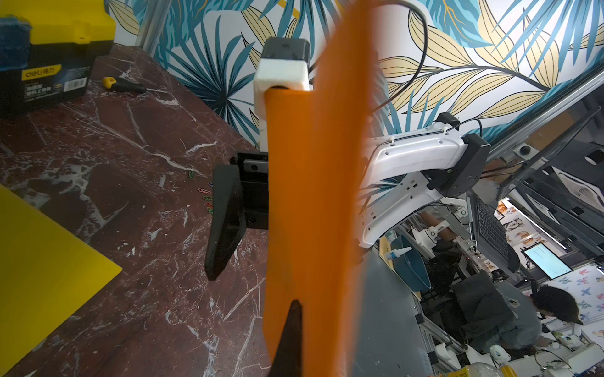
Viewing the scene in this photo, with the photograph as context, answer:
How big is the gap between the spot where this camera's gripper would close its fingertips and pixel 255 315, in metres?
0.341

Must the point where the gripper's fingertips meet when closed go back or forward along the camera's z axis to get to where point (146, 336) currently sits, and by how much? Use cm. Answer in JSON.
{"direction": "forward", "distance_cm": 17.4}

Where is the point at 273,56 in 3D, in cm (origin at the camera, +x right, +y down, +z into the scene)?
(-1.7, -7.6, 13.0)

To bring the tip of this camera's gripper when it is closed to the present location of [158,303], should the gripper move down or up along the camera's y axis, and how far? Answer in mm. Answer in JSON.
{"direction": "down", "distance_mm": 103}

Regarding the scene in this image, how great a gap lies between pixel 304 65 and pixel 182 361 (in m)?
0.358

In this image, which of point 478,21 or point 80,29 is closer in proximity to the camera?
point 80,29

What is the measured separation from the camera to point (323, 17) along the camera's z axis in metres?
0.585

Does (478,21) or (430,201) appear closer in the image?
(430,201)

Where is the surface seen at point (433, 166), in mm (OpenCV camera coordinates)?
(219, -33, 352)

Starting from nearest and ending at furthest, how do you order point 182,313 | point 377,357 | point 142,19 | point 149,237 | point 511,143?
point 182,313 < point 149,237 < point 377,357 < point 142,19 < point 511,143

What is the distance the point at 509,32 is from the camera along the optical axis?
0.547m

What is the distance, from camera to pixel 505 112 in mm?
640

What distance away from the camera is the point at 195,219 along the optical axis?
41.6 cm

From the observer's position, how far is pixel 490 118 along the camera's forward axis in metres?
0.653

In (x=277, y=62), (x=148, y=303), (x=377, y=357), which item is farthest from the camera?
(x=377, y=357)

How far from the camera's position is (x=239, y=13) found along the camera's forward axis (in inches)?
23.87

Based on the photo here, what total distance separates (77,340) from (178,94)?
1.930 feet

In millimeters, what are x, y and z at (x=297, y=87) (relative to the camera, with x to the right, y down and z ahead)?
(-2, -56, 126)

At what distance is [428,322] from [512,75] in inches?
31.09

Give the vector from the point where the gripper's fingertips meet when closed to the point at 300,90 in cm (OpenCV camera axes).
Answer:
(-0.1, -10.5, 3.0)

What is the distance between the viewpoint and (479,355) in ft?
2.649

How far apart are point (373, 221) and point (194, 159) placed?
17.42 inches

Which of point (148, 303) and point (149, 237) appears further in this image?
point (149, 237)

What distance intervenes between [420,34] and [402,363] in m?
0.834

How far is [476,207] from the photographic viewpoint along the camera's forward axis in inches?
25.76

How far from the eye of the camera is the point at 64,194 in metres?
0.299

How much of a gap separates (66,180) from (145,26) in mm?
549
